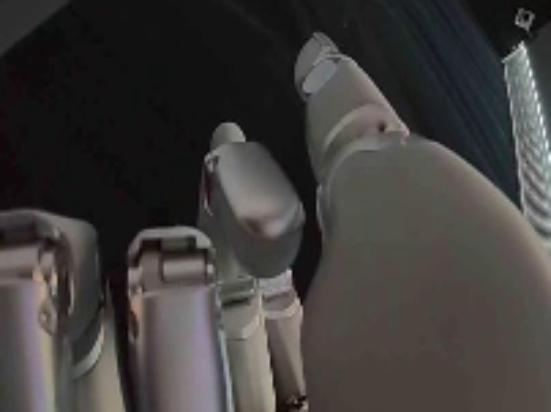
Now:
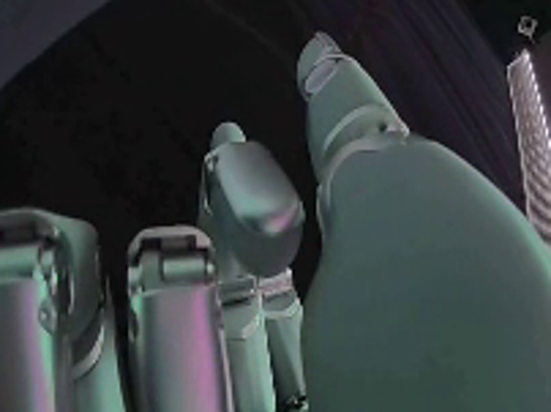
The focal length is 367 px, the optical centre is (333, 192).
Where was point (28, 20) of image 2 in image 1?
out of view
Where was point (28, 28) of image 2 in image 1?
[19, 4]
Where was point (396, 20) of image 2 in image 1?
[393, 9]
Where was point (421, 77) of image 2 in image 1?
[417, 67]
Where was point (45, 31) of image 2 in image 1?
[36, 8]
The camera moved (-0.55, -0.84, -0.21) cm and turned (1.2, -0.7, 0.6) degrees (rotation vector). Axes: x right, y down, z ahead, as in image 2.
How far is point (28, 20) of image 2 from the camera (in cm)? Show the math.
Same point in image 1: out of view, so can't triangulate
Depth ~ 22.0 cm
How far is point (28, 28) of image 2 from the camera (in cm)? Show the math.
Same point in image 1: (19, 4)
Lens distortion: too large to triangulate
Depth ~ 22.5 cm
